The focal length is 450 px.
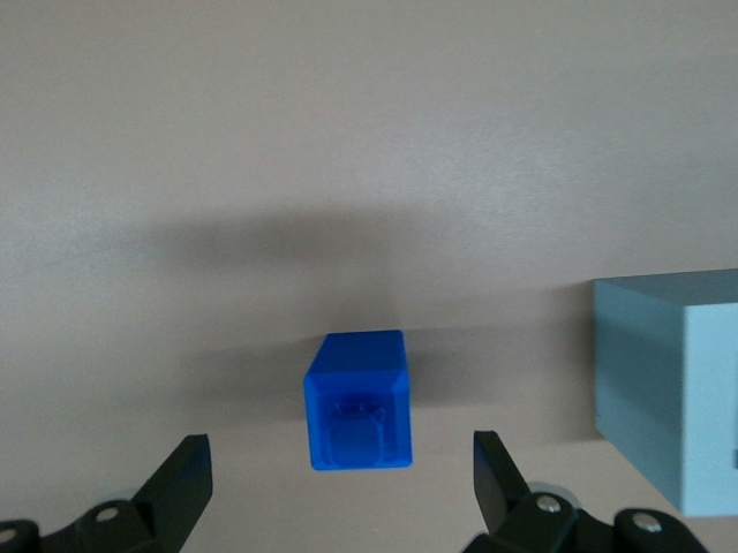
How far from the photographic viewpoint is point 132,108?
0.248m

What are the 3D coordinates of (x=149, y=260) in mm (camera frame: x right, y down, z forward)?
(-132, -10, 259)

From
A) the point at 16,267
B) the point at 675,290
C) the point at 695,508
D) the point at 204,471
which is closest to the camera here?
the point at 204,471

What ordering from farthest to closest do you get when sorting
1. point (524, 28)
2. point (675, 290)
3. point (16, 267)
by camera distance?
point (16, 267), point (524, 28), point (675, 290)

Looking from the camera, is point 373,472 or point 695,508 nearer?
point 695,508

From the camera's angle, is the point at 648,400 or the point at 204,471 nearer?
the point at 204,471

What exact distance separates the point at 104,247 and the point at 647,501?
14.13 inches

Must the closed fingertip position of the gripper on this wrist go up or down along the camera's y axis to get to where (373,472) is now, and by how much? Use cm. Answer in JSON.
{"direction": "down", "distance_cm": 6.7}

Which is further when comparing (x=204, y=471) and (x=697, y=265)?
(x=697, y=265)

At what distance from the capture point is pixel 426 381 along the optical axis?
0.263 metres

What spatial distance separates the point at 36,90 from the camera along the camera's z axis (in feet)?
0.815

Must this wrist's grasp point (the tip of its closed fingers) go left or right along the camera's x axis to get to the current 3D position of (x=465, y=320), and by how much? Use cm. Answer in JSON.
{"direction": "right", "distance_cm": 6.2}

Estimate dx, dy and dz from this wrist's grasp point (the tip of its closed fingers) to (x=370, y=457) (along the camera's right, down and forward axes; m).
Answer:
(0.008, 0.024, 0.034)

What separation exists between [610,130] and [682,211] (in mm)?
61

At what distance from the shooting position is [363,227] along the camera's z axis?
0.253m

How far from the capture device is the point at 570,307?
0.832 feet

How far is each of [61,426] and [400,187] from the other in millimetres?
255

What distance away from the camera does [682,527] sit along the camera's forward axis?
0.087 m

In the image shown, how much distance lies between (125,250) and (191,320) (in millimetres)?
56

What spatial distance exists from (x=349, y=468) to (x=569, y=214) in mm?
177

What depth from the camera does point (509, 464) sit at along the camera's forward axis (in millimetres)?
114

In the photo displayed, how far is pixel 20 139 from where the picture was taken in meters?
0.252

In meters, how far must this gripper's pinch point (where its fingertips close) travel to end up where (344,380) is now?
0.038

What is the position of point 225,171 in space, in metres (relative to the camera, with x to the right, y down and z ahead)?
(-0.084, -0.060, 0.251)

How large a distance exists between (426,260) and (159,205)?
156 millimetres

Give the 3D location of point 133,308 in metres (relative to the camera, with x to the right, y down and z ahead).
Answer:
(-0.143, 0.018, 0.263)

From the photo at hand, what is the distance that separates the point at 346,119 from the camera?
245 millimetres
